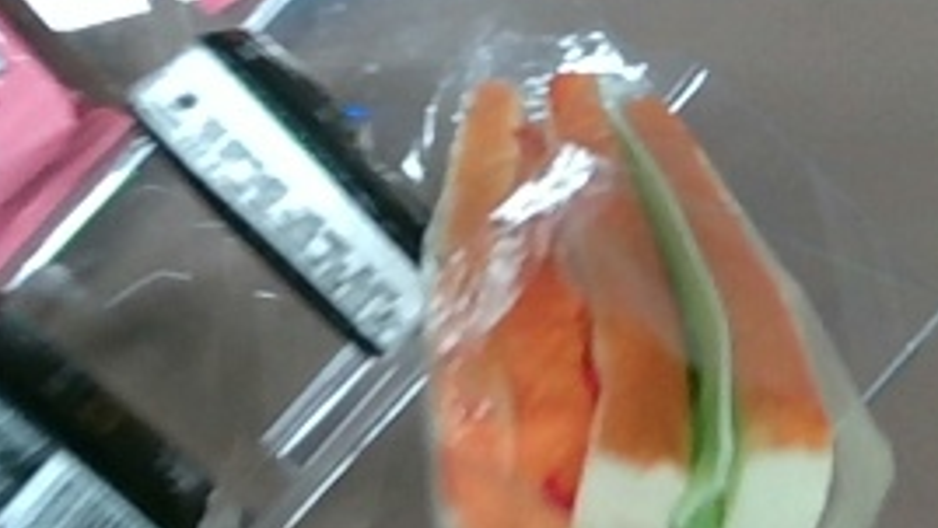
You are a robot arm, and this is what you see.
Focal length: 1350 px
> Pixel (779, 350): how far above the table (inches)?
9.7 inches.
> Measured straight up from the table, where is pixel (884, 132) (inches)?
0.0 inches.
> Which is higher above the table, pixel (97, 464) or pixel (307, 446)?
Pixel (97, 464).
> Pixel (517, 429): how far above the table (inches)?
9.4 inches.
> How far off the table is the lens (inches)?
16.6 inches.
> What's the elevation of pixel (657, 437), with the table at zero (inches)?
9.9 inches.
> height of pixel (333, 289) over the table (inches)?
5.6 inches.
